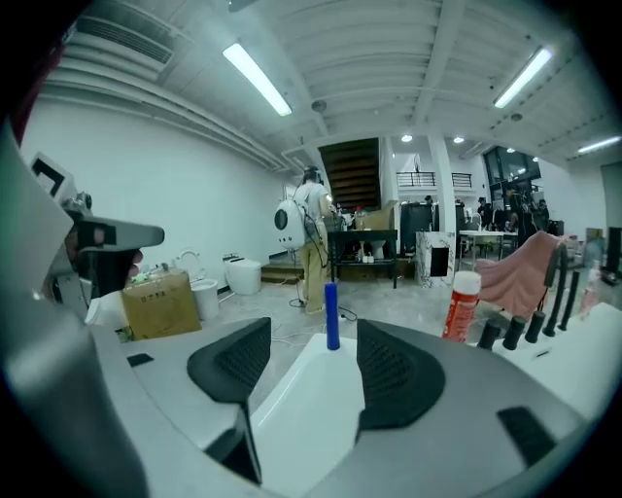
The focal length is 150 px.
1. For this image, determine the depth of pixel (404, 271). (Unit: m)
2.369 meters.
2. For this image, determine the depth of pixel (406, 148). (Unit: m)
5.888 meters.
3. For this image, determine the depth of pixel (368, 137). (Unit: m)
2.409 meters.
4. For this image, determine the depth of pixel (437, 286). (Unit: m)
1.787 meters.
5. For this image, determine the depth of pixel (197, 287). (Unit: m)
1.406 meters.
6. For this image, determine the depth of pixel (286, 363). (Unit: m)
0.883 meters.
